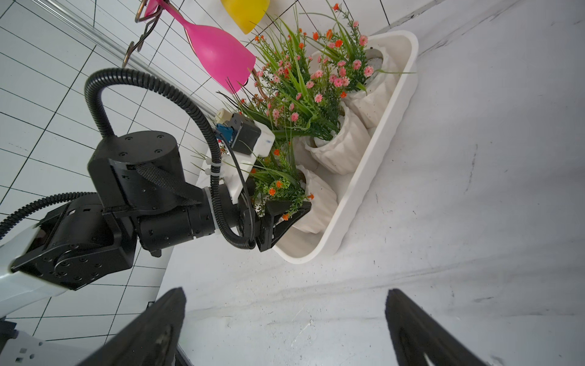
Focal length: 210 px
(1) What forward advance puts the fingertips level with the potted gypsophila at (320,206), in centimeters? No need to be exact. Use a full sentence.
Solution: Along the gripper's pointing direction, the potted gypsophila at (320,206) lies ahead of the fingertips by 21cm.
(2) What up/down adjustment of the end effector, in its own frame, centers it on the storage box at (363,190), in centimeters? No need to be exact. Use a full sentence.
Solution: For the arm to point straight at the storage box at (363,190), its up/down shift in the end effector's frame is 5cm down.
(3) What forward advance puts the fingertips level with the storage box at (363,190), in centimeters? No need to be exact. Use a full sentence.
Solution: Along the gripper's pointing direction, the storage box at (363,190) lies ahead of the fingertips by 20cm.
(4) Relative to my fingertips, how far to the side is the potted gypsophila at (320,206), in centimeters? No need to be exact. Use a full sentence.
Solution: The TCP must translate sideways to align with the potted gypsophila at (320,206), by 5cm to the right.
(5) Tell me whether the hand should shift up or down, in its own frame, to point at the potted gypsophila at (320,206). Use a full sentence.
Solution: In the end effector's frame, pointing straight at the potted gypsophila at (320,206) requires the gripper to move down.
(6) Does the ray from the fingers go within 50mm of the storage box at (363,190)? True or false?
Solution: False
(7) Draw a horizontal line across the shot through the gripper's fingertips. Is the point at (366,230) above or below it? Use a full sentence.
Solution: In the shot, the point at (366,230) is above the gripper's fingertips.
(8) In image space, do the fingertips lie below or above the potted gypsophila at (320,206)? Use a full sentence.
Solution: The fingertips appear below the potted gypsophila at (320,206) in the image.
